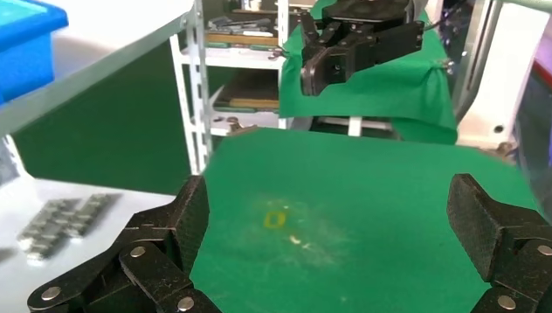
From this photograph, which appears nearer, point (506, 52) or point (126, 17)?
point (126, 17)

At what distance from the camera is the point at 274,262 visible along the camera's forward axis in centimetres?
51.9

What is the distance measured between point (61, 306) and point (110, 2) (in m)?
0.565

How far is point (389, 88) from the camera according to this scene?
1.303 m

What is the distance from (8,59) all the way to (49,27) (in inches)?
1.90

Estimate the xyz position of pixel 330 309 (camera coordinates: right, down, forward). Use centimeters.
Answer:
(6.7, 18.7, 45.7)

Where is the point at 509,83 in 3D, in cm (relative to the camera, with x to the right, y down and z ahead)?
(107.2, -33.5, 167.1)

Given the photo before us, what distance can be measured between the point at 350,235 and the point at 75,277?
1.629ft

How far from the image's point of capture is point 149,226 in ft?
0.400

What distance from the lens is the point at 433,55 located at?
1.291 metres

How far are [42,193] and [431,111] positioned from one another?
44.73 inches

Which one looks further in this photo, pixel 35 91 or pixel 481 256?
pixel 35 91

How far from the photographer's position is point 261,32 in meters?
1.673

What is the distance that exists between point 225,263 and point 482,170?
19.98 inches

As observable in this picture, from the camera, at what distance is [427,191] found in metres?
0.646

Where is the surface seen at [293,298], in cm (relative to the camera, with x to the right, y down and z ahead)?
(2.2, 17.7, 47.1)

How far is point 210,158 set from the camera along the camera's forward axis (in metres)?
0.734

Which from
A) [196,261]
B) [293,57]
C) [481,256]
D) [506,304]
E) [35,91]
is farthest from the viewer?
[293,57]

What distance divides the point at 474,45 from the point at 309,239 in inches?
62.42

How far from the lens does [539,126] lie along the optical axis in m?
2.407

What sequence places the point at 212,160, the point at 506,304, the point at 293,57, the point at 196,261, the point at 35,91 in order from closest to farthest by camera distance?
the point at 506,304, the point at 35,91, the point at 196,261, the point at 212,160, the point at 293,57

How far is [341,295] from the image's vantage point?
47.4cm

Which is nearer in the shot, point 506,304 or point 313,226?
point 506,304
